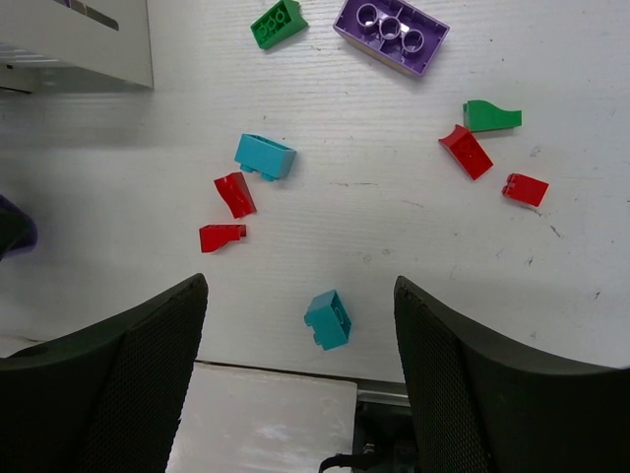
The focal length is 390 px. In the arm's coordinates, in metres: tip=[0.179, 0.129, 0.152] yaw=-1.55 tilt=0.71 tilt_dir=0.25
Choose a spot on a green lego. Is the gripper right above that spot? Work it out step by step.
Green lego: pixel (482, 117)
Spot straight below the gripper: (343, 227)
Offset right in the picture: about 0.088 m
Offset up in the picture: about 0.076 m
Picture right, in the arm's axes = (cos(yaw), sin(yaw)) = (cos(-1.55), sin(-1.55)) = (0.021, -1.000)
Picture up, in the arm's axes = (-sin(yaw), cos(yaw)) = (1.000, 0.021)
Move = offset right * picture right + offset up * picture up = 0.088 * (0.021, -1.000) + 0.076 * (1.000, 0.021) = (0.078, -0.086) m
Target = tip + move = (0.179, 0.129) + (0.078, -0.086) = (0.257, 0.043) m
Distance to move = sqrt(0.078^2 + (-0.086)^2) = 0.116 m
Lined up (within 0.02 m)? 0.116 >= 0.02, so no
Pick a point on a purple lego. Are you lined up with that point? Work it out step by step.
Purple lego: pixel (390, 30)
Spot straight below the gripper: (343, 227)
Offset right in the picture: about 0.029 m
Offset up in the picture: about 0.129 m
Picture right, in the arm's axes = (cos(yaw), sin(yaw)) = (cos(-1.55), sin(-1.55)) = (0.021, -1.000)
Picture up, in the arm's axes = (-sin(yaw), cos(yaw)) = (1.000, 0.021)
Move = offset right * picture right + offset up * picture up = 0.029 * (0.021, -1.000) + 0.129 * (1.000, 0.021) = (0.130, -0.026) m
Target = tip + move = (0.179, 0.129) + (0.130, -0.026) = (0.309, 0.103) m
Distance to move = sqrt(0.130^2 + (-0.026)^2) = 0.133 m
Lined up (within 0.02 m)? 0.133 >= 0.02, so no
